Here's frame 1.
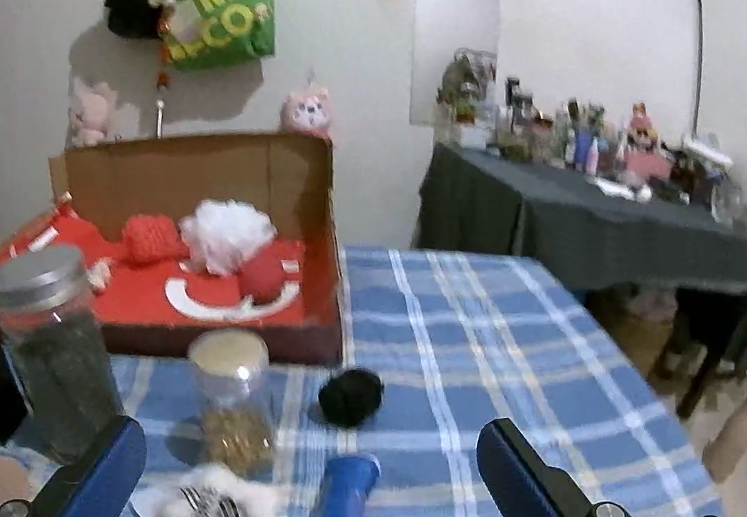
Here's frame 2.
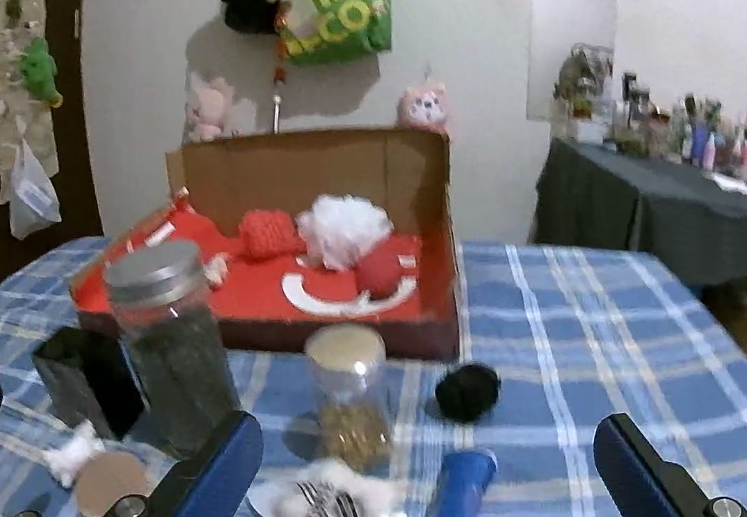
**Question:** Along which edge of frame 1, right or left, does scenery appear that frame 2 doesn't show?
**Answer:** right

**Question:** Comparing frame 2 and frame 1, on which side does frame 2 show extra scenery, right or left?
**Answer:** left

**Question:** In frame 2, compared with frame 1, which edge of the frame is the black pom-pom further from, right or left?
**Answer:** left

